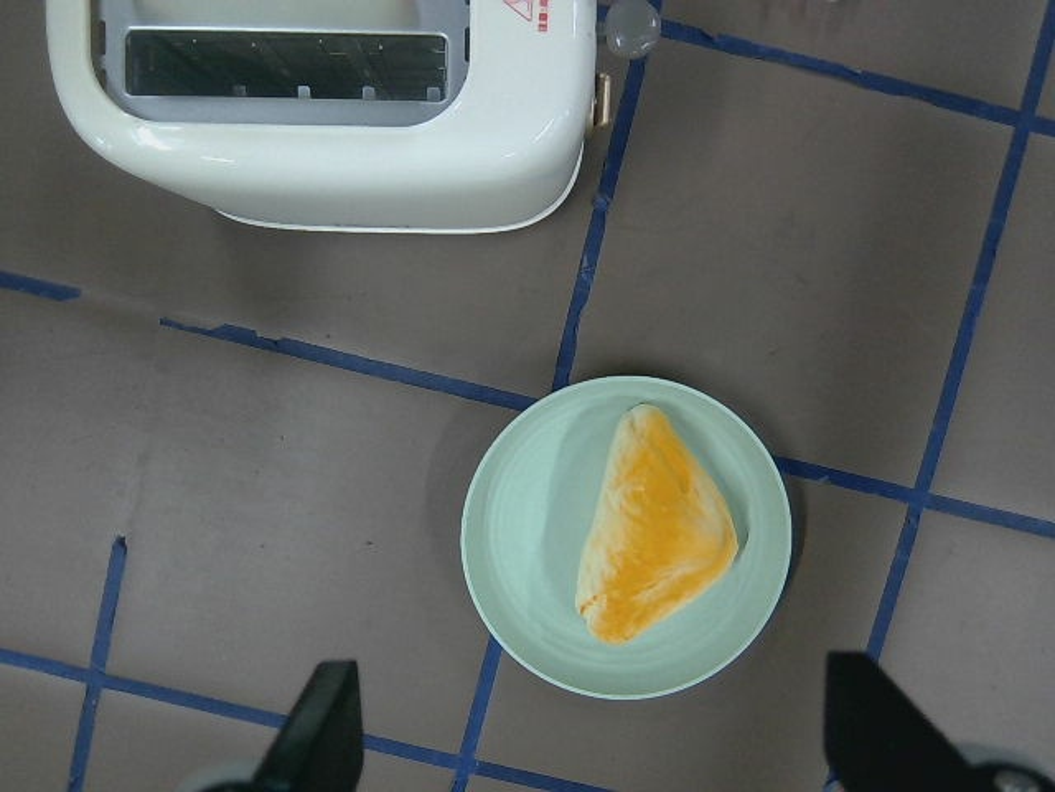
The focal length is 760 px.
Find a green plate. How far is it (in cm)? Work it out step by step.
Location: (536, 482)
Edges: (462, 537), (790, 537)
Size in the image = 790 - 462 = 328 px
True size ~ 20.1 cm
Depth = focal length * true size / size in the image = 760 * 20.1 / 328 = 46.6 cm
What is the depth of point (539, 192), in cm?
37.2
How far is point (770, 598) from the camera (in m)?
0.473
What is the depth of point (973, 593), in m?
0.488
